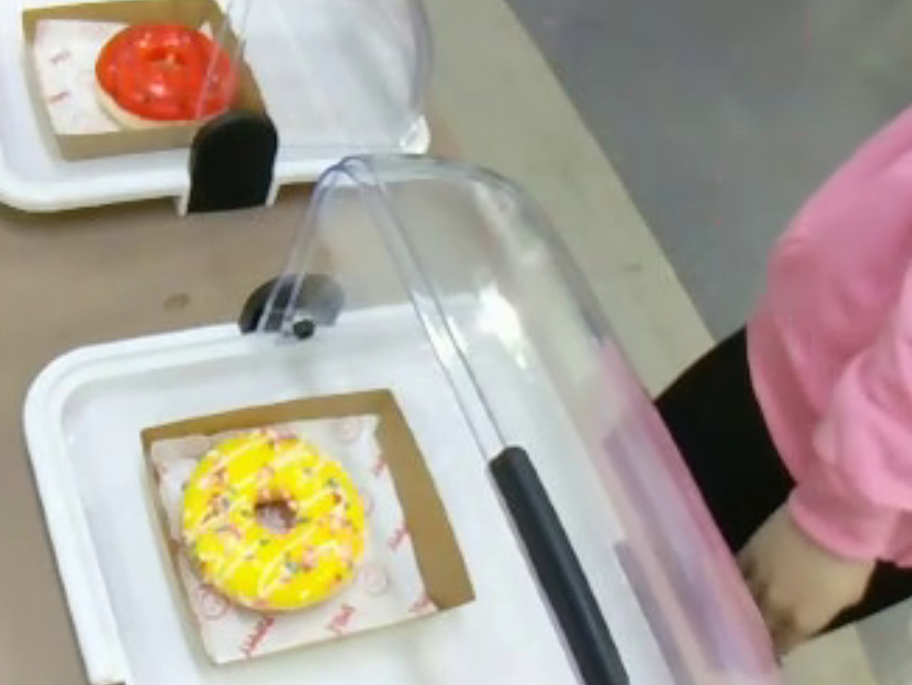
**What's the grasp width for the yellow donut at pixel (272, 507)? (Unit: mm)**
About 90mm

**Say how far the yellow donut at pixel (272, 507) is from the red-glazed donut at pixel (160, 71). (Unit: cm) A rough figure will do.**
About 32cm

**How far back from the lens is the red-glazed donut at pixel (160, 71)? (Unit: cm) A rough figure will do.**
About 63cm

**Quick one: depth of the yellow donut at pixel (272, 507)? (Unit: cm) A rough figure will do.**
About 50cm

